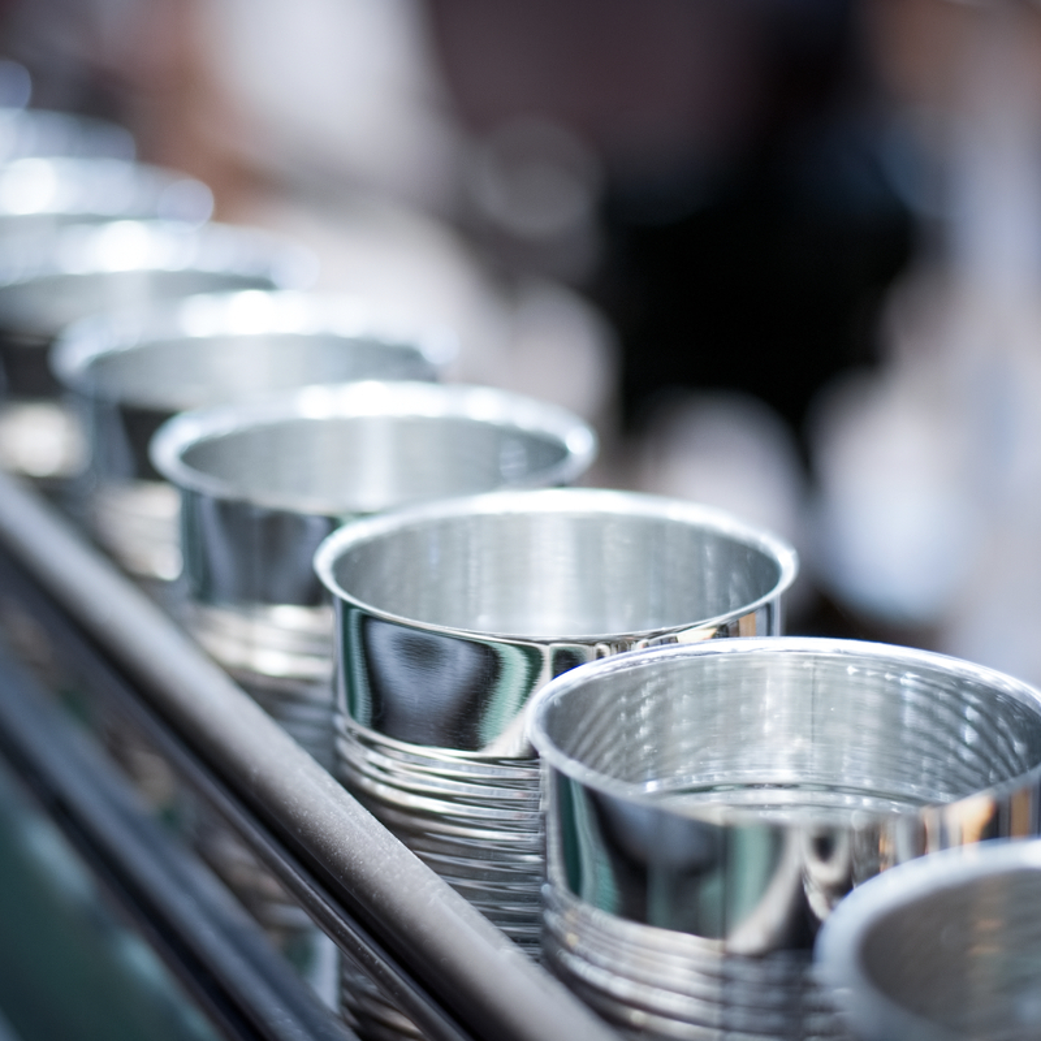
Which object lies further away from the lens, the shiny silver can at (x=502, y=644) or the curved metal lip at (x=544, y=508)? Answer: The curved metal lip is the more distant one.
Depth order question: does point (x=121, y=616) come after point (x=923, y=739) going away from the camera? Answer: yes
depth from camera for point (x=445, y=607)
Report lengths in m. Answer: Its depth is about 0.422 m.
